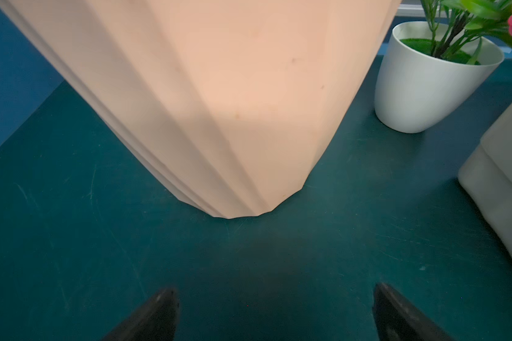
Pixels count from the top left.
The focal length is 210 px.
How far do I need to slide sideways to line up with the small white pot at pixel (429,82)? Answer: 139 mm right
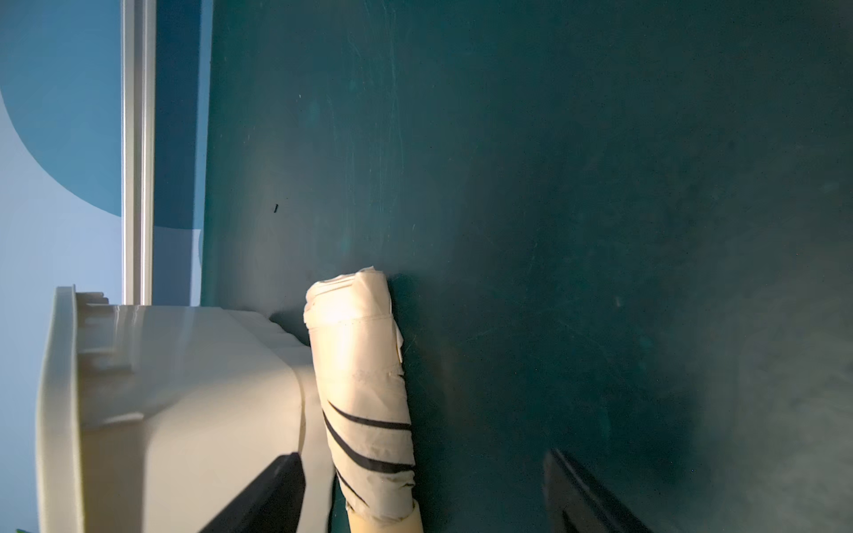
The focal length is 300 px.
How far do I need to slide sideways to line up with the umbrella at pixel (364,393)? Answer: 30 mm left
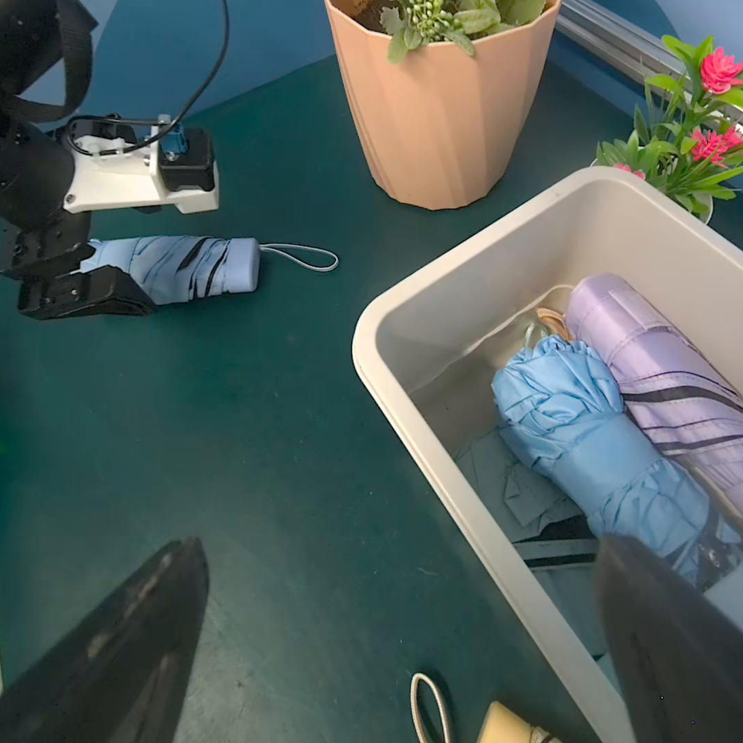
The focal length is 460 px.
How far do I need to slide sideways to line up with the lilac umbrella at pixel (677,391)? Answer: 160 mm right
